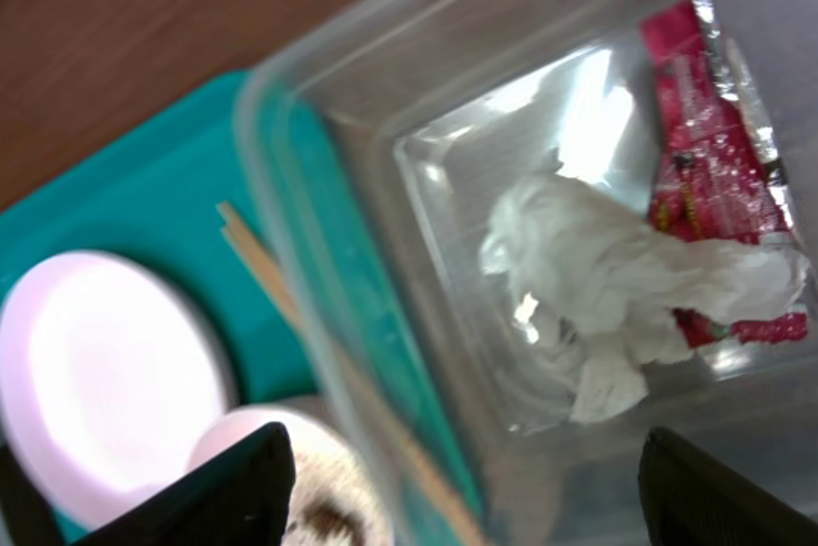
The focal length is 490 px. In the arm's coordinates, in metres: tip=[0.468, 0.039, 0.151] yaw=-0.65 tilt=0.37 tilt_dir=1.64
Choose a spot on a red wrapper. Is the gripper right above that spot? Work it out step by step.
Red wrapper: pixel (712, 203)
Spot straight below the gripper: (540, 303)
Offset right in the picture ≈ 0.066 m
Offset up in the picture ≈ 0.047 m
Picture right, in the arm's axes = (cos(yaw), sin(yaw)) = (cos(-0.65), sin(-0.65)) = (0.796, -0.605)
Picture up, in the arm's axes = (-sin(yaw), cos(yaw)) = (0.605, 0.796)
Move = offset right × picture right + offset up × picture up = 0.066 × (0.796, -0.605) + 0.047 × (0.605, 0.796) = (0.081, -0.003) m
New position = tip + move = (0.468, 0.039) + (0.081, -0.003) = (0.549, 0.036) m
Distance to move = √(0.081² + (-0.003)²) = 0.081 m
Lined up (within 0.02 m)? 0.081 ≥ 0.02, so no
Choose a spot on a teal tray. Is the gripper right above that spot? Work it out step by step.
Teal tray: pixel (129, 205)
Spot straight below the gripper: (540, 303)
Offset right in the picture ≈ -0.253 m
Offset up in the picture ≈ 0.042 m
Picture right, in the arm's axes = (cos(yaw), sin(yaw)) = (cos(-0.65), sin(-0.65)) = (0.796, -0.605)
Picture up, in the arm's axes = (-sin(yaw), cos(yaw)) = (0.605, 0.796)
Move = offset right × picture right + offset up × picture up = -0.253 × (0.796, -0.605) + 0.042 × (0.605, 0.796) = (-0.176, 0.186) m
New position = tip + move = (0.468, 0.039) + (-0.176, 0.186) = (0.292, 0.225) m
Distance to move = √((-0.176)² + 0.186²) = 0.256 m
Lined up (within 0.02 m)? 0.256 ≥ 0.02, so no
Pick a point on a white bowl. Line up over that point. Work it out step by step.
White bowl: pixel (112, 385)
Spot straight below the gripper: (540, 303)
Offset right in the picture ≈ -0.280 m
Offset up in the picture ≈ -0.077 m
Picture right, in the arm's axes = (cos(yaw), sin(yaw)) = (cos(-0.65), sin(-0.65)) = (0.796, -0.605)
Picture up, in the arm's axes = (-sin(yaw), cos(yaw)) = (0.605, 0.796)
Move = offset right × picture right + offset up × picture up = -0.280 × (0.796, -0.605) + (-0.077) × (0.605, 0.796) = (-0.269, 0.108) m
New position = tip + move = (0.468, 0.039) + (-0.269, 0.108) = (0.199, 0.147) m
Distance to move = √((-0.269)² + 0.108²) = 0.290 m
Lined up before moving (within 0.02 m)? 0.290 ≥ 0.02, so no
